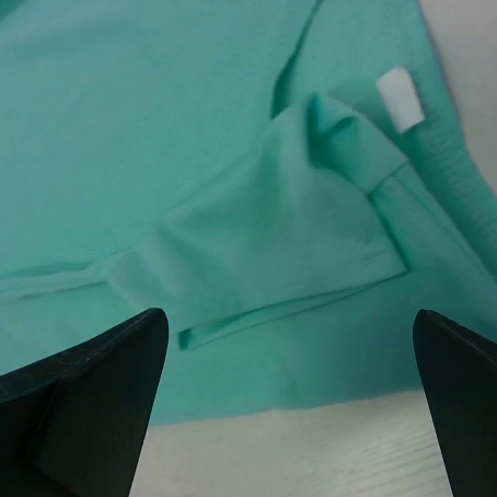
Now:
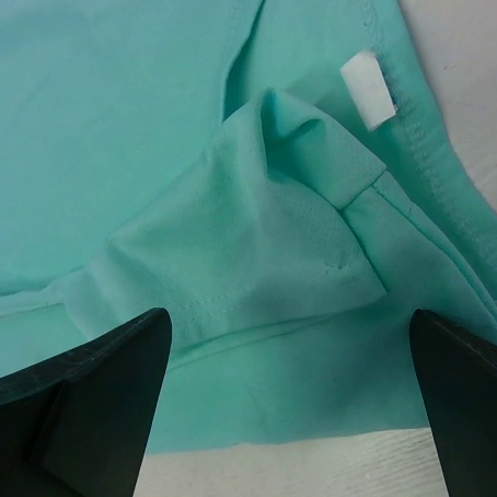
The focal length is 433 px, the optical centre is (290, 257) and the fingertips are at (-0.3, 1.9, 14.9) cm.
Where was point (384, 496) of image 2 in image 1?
[398, 456]
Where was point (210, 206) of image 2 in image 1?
[256, 192]
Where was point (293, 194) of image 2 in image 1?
[329, 181]
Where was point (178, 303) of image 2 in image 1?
[220, 279]
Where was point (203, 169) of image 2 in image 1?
[252, 159]
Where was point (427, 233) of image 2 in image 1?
[439, 220]
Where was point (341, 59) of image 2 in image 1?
[377, 73]
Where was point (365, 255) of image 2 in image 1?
[387, 234]
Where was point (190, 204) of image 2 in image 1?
[237, 190]
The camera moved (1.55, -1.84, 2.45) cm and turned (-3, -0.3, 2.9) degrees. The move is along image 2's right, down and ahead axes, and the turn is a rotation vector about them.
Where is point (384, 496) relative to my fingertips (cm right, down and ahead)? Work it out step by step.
Same point in image 1: (398, 456)
Lens distortion: small
Without the rotation = (398, 456) rotated by (3, 0.3, -2.9) degrees = (407, 424)
Parallax in y = 424 − 496 = -72 px
Pixels from centre = 424 − 257 = 167 px
Depth = (focal length × move down − pixels from centre × move ahead) ÷ parallax = (433 × (-1.84) − 167 × 2.45) ÷ (-72) = (-796.72 − 409.15) ÷ (-72) = -1205.87 ÷ (-72) = 16.7 cm
Right of the camera = (x − centre x) × depth ÷ focal length = (384 − 290) × 16.7 ÷ 433 = 3.6 cm
Down from the camera = (y − centre y) × depth ÷ focal length = (496 − 257) × 16.7 ÷ 433 = 9.2 cm
Offset = (right, down, depth) − fingertips = (3.6, 9.2, 16.7) − (-0.3, 1.9, 14.9) = (3.9, 7.3, 1.8) cm
Would the fingertips close on that exact spot? no
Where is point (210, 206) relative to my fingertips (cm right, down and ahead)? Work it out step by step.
Same point in image 1: (256, 192)
Lens distortion: small
Without the rotation = (256, 192) rotated by (3, 0.3, -2.9) degrees = (254, 170)
Parallax in x = 254 − 210 = 44 px
Pixels from centre = 254 − 290 = -36 px
Depth = (focal length × move right − pixels from centre × move ahead) ÷ parallax = (433 × 1.55 − (-36) × 2.45) ÷ 44 = (671.15 − (-88.2)) ÷ 44 = 759.35 ÷ 44 = 17.3 cm
Right of the camera = (x − centre x) × depth ÷ focal length = (210 − 290) × 17.3 ÷ 433 = -3.2 cm
Down from the camera = (y − centre y) × depth ÷ focal length = (206 − 257) × 17.3 ÷ 433 = -2.0 cm
Offset = (right, down, depth) − fingertips = (-3.2, -2.0, 17.3) − (-0.3, 1.9, 14.9) = (-2.9, -3.9, 2.4) cm
Would the fingertips close on that exact spot? no
